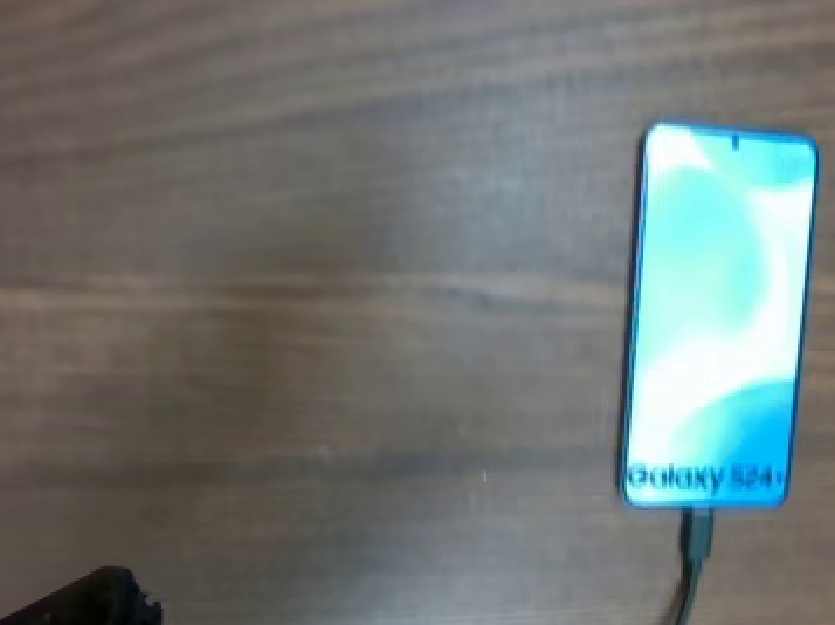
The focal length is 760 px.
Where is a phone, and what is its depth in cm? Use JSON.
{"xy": [728, 176], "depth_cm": 31.0}
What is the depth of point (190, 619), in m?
0.30
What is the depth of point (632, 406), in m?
0.32
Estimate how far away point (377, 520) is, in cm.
31.2
